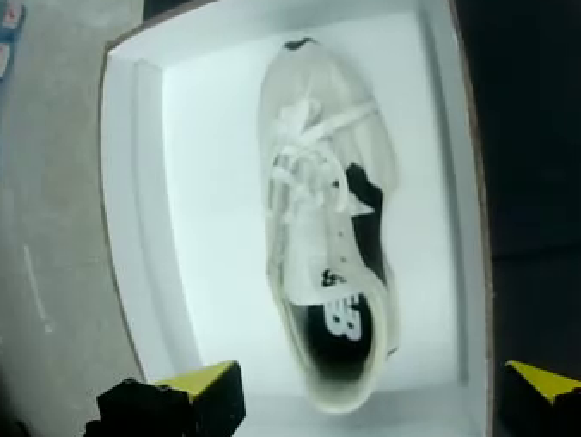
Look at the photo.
viewer distance to point (306,107) = 245mm
the white box located at (133,241) z distance from camera = 314mm
range to point (140,207) = 330mm
